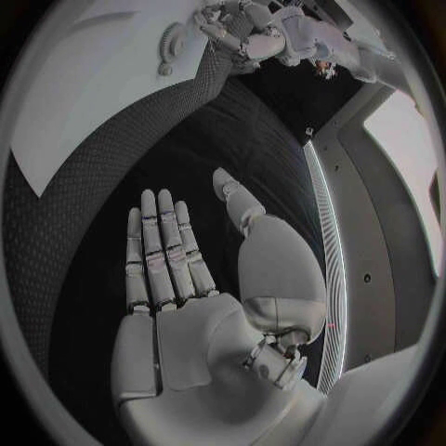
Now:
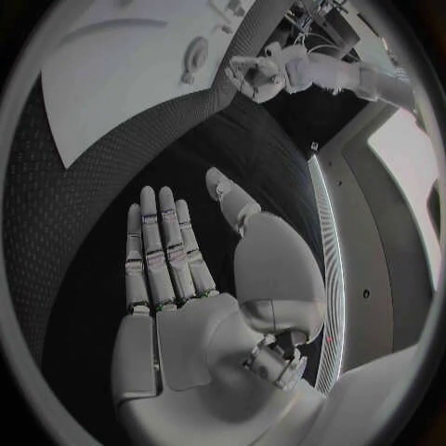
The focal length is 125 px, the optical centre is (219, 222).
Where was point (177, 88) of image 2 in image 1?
[155, 82]
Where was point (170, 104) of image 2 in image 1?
[148, 100]
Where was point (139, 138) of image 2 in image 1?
[116, 144]
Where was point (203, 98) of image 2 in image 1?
[189, 89]
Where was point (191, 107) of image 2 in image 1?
[175, 100]
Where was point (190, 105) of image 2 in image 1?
[173, 98]
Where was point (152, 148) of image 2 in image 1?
[134, 151]
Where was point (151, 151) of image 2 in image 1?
[133, 155]
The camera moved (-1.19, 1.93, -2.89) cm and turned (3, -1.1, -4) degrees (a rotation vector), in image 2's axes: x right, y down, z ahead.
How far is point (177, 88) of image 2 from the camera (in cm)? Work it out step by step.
Match in image 1: (155, 82)
Lens distortion: too large to triangulate
Estimated depth ≈ 18.6 cm
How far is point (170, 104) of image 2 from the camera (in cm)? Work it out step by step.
Match in image 1: (148, 100)
Lens distortion: too large to triangulate
Estimated depth ≈ 20.7 cm
